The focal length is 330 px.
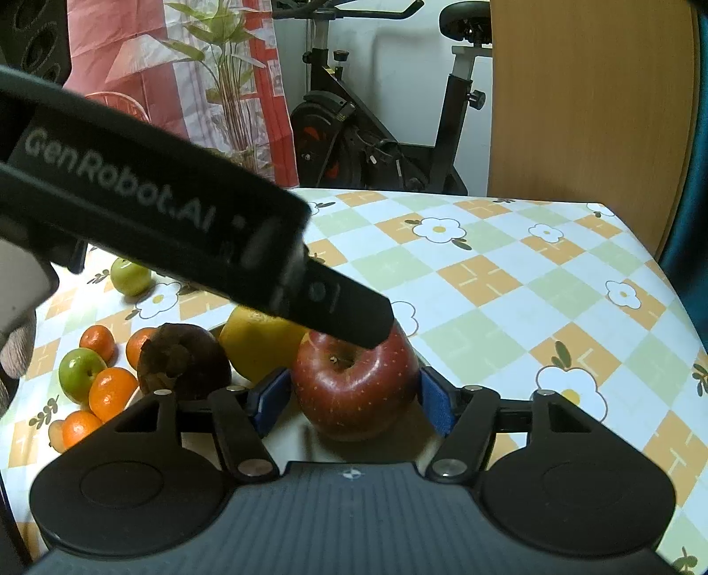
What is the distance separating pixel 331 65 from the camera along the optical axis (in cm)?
99.4

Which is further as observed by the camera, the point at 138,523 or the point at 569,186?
the point at 569,186

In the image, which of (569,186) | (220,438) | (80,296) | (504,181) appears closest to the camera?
(220,438)

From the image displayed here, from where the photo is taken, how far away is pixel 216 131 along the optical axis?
0.929 m

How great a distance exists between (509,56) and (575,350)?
0.406 m

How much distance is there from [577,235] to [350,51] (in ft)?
4.290

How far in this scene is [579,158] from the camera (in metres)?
0.352

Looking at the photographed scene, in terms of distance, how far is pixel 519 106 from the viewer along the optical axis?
0.376 metres

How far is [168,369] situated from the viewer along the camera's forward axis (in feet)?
0.470

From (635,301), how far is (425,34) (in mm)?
1143

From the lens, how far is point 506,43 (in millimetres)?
327

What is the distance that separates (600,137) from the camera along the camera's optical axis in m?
0.310

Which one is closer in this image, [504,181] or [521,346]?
[521,346]

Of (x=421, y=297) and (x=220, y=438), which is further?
(x=421, y=297)

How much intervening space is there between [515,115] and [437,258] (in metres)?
0.295

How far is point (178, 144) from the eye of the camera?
0.129 ft

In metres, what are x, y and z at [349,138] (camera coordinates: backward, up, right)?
(-1.059, 0.530, -0.005)

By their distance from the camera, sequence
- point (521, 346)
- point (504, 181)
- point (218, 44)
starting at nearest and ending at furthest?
point (521, 346) → point (504, 181) → point (218, 44)

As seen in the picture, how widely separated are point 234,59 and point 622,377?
1200mm

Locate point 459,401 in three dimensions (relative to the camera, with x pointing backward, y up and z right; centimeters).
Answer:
(-9.5, -3.4, 3.4)

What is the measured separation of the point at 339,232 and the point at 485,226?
0.157 metres

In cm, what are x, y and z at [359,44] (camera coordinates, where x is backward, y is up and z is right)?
(-109.8, 102.8, 3.5)

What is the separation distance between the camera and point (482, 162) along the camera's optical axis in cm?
103.1
